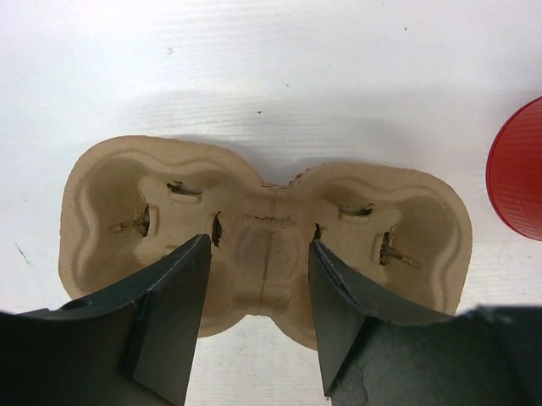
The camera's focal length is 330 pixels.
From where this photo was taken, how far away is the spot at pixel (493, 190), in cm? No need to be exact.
23
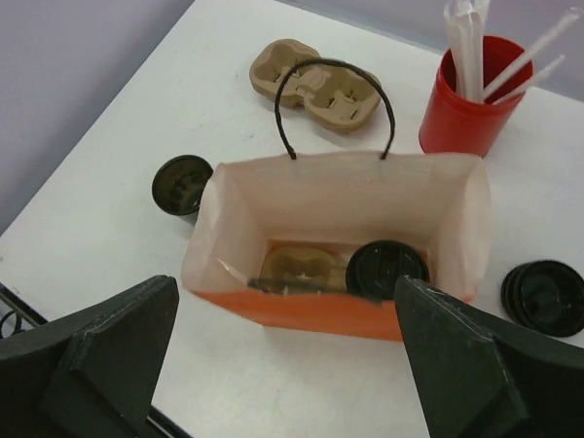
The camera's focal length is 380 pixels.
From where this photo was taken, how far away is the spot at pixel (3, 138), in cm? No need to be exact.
60
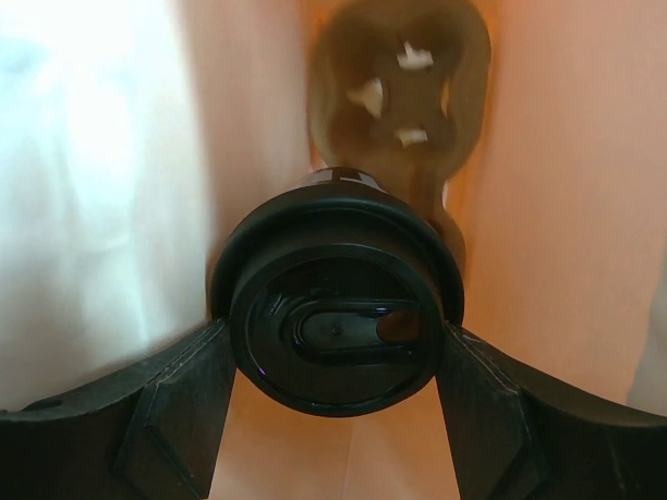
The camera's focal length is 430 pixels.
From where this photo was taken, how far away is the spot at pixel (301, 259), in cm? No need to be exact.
12
